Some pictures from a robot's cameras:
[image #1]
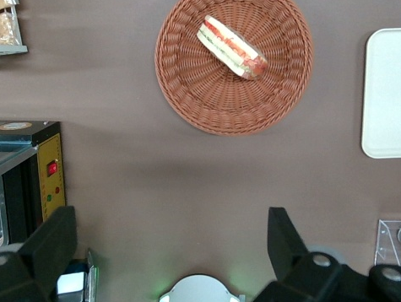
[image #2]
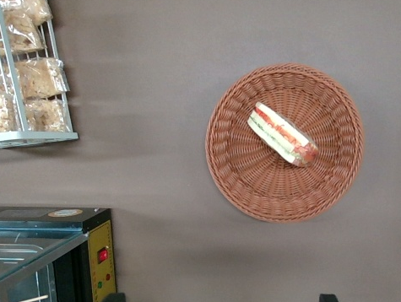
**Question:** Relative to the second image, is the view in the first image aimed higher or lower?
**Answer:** lower

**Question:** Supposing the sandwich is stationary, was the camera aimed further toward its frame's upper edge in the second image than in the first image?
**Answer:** yes

